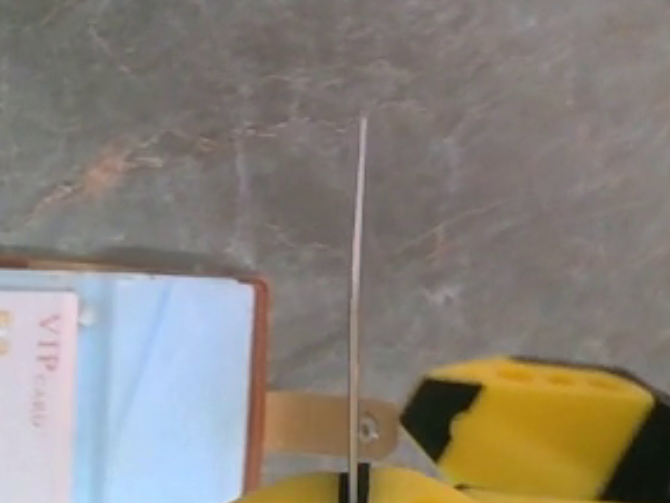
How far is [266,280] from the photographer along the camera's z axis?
347 mm

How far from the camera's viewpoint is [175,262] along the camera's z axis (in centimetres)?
31.2

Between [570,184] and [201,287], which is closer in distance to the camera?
[201,287]

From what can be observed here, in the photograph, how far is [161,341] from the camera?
295 millimetres

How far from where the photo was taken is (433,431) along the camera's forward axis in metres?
0.236

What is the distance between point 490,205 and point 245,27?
191mm

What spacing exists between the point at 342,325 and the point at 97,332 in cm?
13.1

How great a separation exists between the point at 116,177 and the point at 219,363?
0.236ft

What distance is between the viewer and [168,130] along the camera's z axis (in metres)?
0.309

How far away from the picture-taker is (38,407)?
0.851 feet

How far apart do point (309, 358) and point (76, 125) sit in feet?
0.450

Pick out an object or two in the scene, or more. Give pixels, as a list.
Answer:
- thin card (356, 318)

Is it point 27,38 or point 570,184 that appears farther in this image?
point 570,184

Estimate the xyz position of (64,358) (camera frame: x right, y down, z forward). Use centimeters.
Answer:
(-7.7, 3.0, 26.6)

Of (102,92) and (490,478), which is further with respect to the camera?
(102,92)

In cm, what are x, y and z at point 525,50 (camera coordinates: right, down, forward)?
(10.7, -11.3, 51.3)

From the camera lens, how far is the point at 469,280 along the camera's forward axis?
0.464m

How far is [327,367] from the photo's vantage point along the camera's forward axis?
0.377 metres
